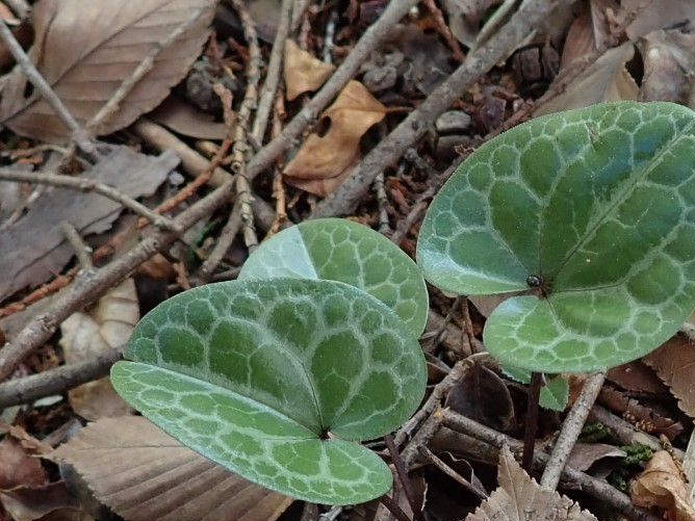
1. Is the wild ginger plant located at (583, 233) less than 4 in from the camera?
no
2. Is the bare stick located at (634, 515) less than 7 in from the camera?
no
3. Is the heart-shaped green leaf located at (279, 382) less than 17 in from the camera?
yes
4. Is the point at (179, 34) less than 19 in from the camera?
yes
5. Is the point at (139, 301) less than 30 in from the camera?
yes
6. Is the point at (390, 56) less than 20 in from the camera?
yes
